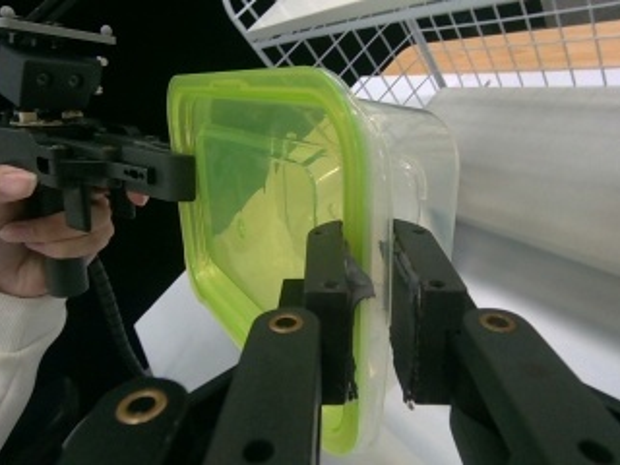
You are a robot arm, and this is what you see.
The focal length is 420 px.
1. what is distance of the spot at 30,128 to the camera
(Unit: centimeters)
approx. 23.4 centimeters
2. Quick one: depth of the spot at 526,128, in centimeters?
approx. 35.4 centimeters
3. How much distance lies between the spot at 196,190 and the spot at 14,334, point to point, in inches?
approx. 7.6 inches
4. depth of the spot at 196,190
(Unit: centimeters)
approx. 21.6 centimeters
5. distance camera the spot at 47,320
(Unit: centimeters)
approx. 31.4 centimeters
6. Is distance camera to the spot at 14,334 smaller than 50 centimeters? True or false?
true
